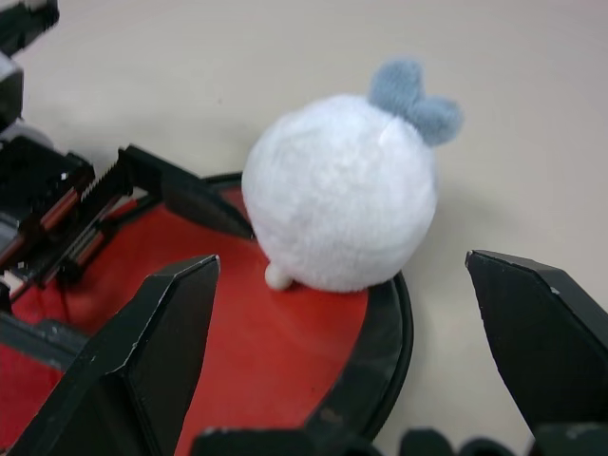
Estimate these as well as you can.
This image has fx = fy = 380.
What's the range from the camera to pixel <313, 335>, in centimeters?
About 16.9 centimeters.

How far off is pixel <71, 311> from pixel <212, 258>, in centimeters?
About 11.5 centimeters.

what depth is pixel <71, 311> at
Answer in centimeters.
About 17.1 centimeters.

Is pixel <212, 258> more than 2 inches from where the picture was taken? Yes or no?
Yes.

